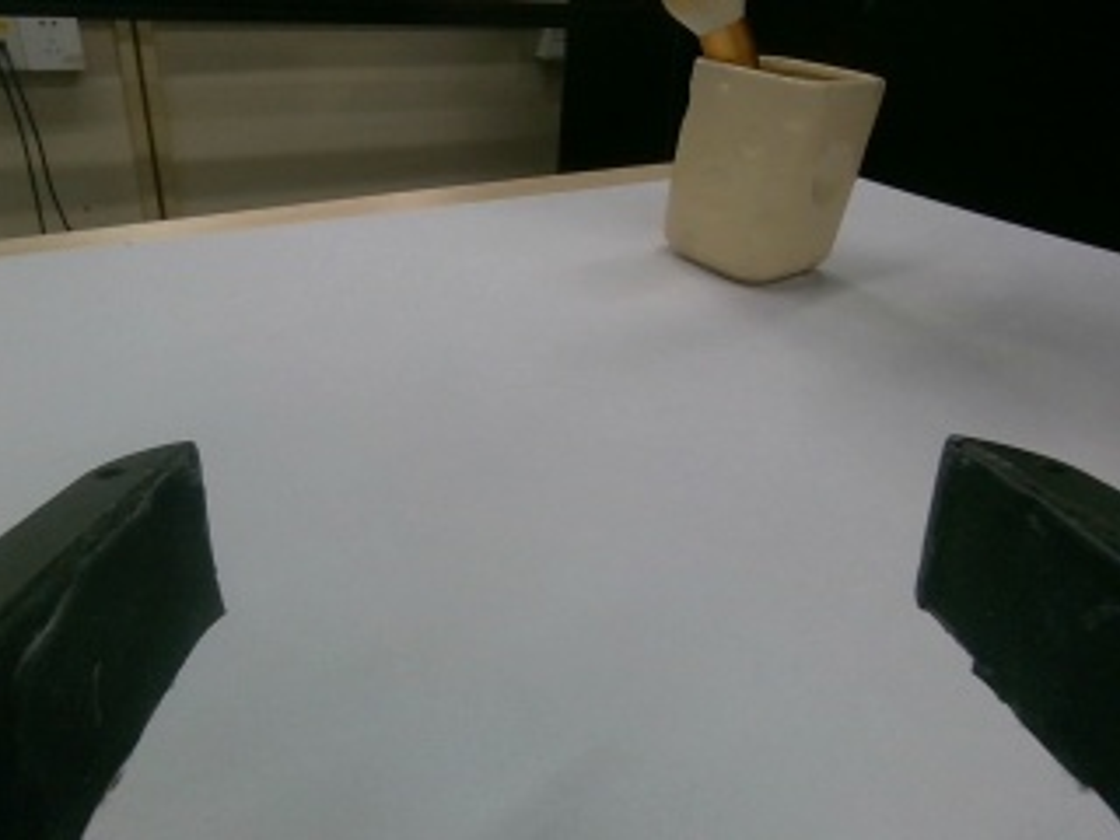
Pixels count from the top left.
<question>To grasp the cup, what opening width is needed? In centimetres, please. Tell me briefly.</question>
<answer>About 9.8 centimetres, judging by the image.</answer>
